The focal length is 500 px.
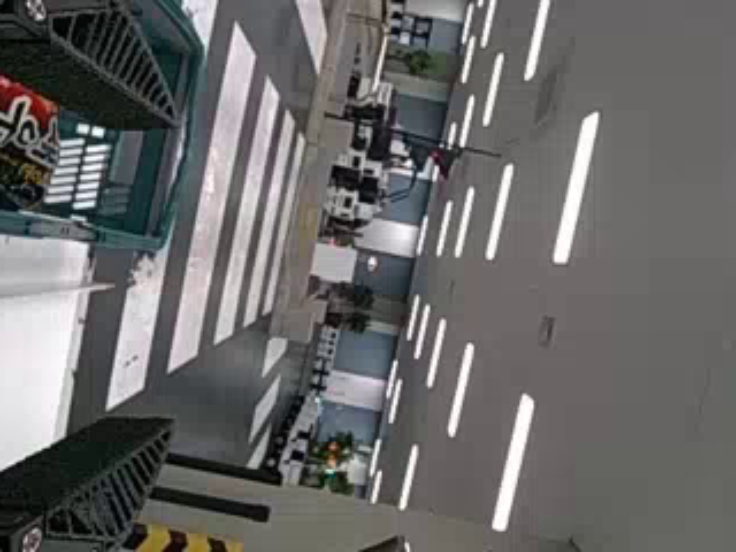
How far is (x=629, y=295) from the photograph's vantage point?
9.990 ft

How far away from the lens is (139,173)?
1.528 ft

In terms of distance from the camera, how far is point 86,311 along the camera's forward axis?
205.1cm

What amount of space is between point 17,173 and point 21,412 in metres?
0.307

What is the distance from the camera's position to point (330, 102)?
21.754 ft

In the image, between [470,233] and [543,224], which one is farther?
[470,233]

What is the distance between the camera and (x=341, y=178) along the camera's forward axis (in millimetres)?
9328

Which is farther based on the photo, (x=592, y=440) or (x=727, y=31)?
(x=592, y=440)

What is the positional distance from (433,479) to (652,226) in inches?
208.21

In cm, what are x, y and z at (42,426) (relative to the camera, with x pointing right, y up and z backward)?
(-40.5, -18.8, -61.2)

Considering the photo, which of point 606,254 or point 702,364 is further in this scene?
point 606,254

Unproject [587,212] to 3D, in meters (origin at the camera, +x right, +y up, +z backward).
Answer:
(1.719, 0.497, -3.907)

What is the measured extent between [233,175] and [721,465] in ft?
10.837

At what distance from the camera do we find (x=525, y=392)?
14.434ft

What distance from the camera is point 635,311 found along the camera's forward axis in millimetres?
2932

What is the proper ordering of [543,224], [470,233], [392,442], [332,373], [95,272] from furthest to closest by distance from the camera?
[332,373] > [392,442] > [470,233] > [543,224] > [95,272]

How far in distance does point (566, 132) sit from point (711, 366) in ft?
10.345

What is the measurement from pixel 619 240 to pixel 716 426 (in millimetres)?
1510

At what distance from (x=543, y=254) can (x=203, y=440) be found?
352.2 centimetres

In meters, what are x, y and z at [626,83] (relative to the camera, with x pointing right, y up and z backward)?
(1.941, 1.444, -3.725)

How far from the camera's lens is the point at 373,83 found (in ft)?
28.607

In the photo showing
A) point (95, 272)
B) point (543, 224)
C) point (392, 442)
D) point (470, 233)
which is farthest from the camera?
point (392, 442)

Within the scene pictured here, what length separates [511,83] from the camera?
755.2cm
